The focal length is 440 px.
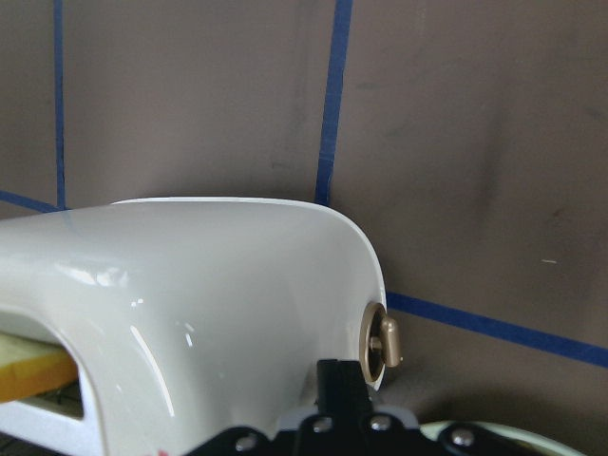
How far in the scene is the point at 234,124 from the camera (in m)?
0.288

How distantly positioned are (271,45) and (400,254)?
14.8 centimetres

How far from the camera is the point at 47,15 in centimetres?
34.9

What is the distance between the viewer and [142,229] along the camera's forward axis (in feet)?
0.545

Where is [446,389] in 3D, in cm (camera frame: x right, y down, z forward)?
(7.9, 9.5, 25.3)

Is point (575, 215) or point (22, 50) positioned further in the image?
point (22, 50)

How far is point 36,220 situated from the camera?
18.3 centimetres

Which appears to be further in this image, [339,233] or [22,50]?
[22,50]

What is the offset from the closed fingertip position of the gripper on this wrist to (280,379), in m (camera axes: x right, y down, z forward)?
(-0.021, -0.007, -0.010)

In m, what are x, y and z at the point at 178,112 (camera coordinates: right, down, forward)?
(-0.092, -0.079, 0.307)

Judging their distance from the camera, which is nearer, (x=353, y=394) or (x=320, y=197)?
(x=353, y=394)

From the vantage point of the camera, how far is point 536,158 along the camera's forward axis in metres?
0.214

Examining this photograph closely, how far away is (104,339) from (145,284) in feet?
0.062

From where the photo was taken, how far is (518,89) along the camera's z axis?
21.3cm

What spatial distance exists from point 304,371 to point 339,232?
80mm

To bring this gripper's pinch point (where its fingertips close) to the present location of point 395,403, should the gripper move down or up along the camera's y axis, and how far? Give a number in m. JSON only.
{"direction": "down", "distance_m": 0.049}

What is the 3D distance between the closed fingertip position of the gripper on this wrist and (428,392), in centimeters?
12.2

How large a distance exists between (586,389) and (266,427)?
174mm

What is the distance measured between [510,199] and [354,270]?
0.088 m

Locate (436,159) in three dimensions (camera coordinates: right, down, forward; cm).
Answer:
(6.8, -3.5, 23.5)

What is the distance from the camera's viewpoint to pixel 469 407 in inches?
9.80

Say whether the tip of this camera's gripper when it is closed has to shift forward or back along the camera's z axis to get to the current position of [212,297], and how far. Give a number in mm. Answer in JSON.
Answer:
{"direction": "back", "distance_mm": 21}

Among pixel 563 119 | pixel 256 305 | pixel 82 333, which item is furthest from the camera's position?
pixel 563 119

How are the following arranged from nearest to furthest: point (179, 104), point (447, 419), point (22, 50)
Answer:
point (447, 419) → point (179, 104) → point (22, 50)

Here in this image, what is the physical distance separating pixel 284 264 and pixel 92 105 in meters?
0.260

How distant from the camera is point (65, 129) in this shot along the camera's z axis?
1.190ft

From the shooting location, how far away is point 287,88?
0.876ft
